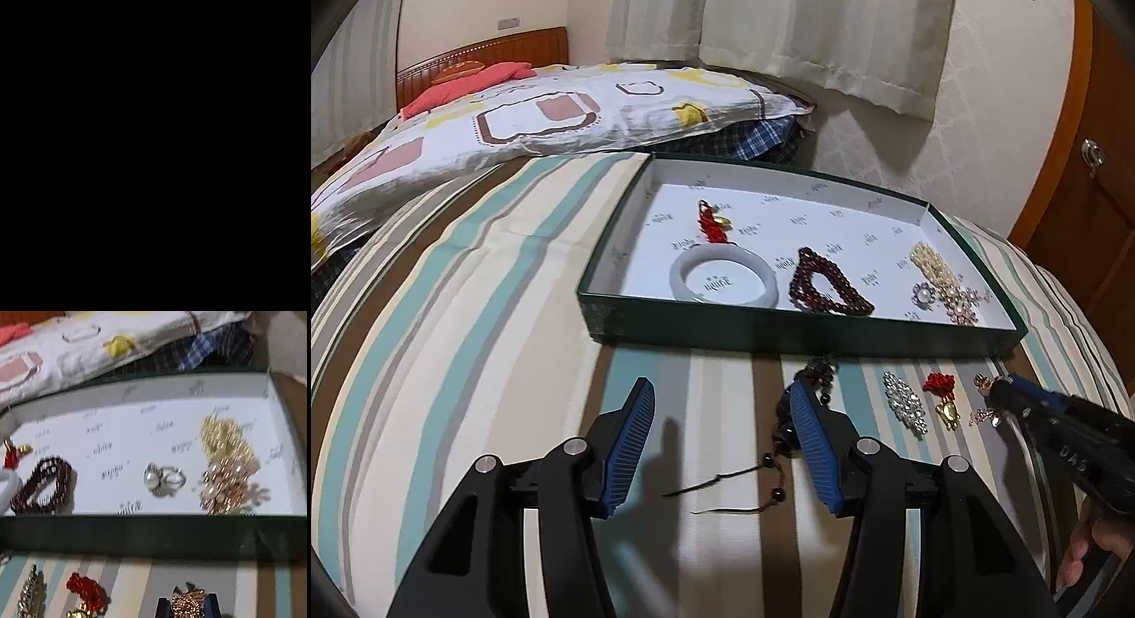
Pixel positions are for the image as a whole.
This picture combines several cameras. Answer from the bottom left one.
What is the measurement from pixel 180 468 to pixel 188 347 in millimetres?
688

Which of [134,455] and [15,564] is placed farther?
[134,455]

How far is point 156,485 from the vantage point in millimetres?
191

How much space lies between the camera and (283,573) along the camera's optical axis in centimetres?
12.8

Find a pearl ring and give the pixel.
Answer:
[162, 480]

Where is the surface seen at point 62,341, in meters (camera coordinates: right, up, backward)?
(-0.269, 0.376, -0.785)

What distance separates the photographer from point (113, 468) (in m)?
0.233

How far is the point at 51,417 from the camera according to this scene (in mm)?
363

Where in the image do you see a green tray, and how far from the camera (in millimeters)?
(109,537), 148 millimeters

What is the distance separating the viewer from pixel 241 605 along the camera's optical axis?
120mm

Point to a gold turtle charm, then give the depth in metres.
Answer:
(83, 613), 0.129 metres

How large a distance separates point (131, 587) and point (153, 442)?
0.140 metres

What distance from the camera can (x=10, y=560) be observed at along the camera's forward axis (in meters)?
0.176

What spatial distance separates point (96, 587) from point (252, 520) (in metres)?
0.084

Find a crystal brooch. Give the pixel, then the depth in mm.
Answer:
(29,599), 137 mm

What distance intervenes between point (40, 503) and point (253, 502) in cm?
15.9

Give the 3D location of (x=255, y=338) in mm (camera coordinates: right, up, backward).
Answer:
(329, 453, -900)

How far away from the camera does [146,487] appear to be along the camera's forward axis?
0.673 feet

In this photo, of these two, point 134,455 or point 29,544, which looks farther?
point 134,455

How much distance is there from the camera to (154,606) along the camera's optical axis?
130 millimetres

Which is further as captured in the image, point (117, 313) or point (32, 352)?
point (117, 313)
